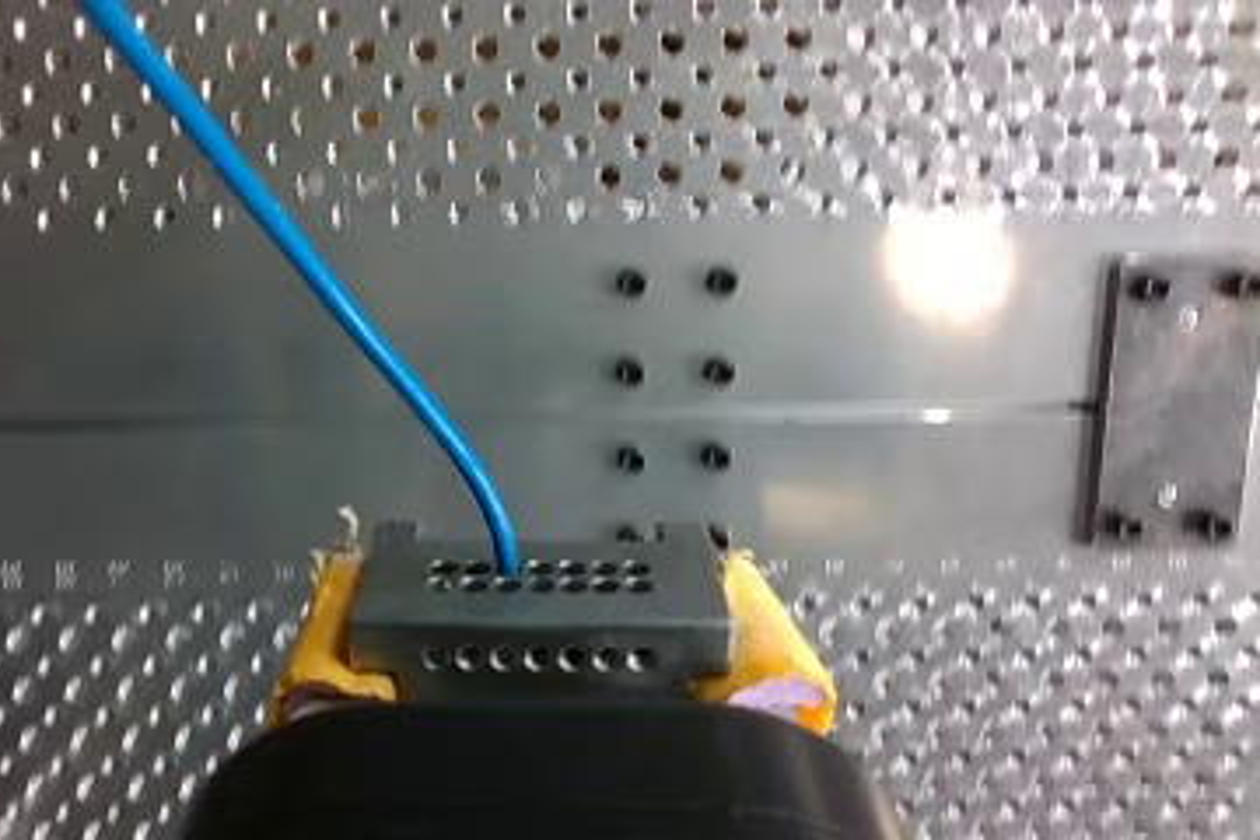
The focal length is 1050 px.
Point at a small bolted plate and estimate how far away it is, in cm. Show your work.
Position in the image: (1181, 348)
Edges: (1161, 543), (1189, 257)
Size in the image = √((1189 - 1161)² + (543 - 257)²) = 287 px
Actual size ≈ 9.7 cm
Depth = focal length × actual size / size in the image = 1050 × 9.7 / 287 = 35.5 cm
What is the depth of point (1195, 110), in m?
0.340
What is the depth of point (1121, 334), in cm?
35.3
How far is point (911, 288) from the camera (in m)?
0.356
